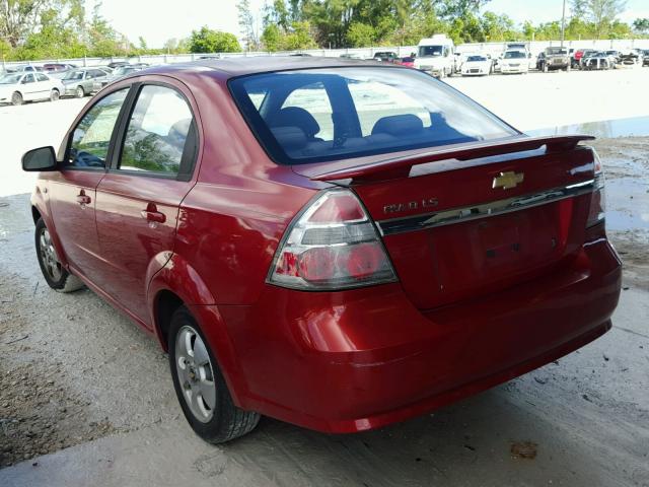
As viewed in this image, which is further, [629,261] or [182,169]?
[629,261]

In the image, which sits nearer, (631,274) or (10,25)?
(631,274)

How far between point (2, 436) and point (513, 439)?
7.81 ft

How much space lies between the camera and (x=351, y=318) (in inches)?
90.2

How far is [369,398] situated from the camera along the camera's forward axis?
7.61 ft

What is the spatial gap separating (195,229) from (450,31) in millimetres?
80146

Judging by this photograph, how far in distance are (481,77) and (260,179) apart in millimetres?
42578

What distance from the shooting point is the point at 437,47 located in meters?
43.1

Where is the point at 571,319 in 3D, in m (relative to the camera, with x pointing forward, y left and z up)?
(2.80, -1.01, -0.31)

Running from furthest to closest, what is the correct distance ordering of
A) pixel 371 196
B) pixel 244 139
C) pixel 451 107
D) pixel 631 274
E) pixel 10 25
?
pixel 10 25 → pixel 631 274 → pixel 451 107 → pixel 244 139 → pixel 371 196

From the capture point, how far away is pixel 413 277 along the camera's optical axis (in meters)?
2.41

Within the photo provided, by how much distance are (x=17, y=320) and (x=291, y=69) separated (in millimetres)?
2807

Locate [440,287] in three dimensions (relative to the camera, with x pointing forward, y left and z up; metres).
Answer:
(2.49, -0.42, -0.16)

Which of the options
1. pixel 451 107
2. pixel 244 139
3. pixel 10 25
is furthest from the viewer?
pixel 10 25

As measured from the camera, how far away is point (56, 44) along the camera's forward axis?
2509 inches

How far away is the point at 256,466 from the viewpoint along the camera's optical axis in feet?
9.59

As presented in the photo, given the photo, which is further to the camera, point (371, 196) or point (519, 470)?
point (519, 470)

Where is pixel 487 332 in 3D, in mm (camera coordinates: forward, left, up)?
(2514, -597, -325)

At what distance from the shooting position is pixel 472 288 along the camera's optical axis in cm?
257

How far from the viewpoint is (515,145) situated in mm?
2654

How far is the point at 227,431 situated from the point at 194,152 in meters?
1.22

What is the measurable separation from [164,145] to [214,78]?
418 mm

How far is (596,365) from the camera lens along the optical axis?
12.2 ft
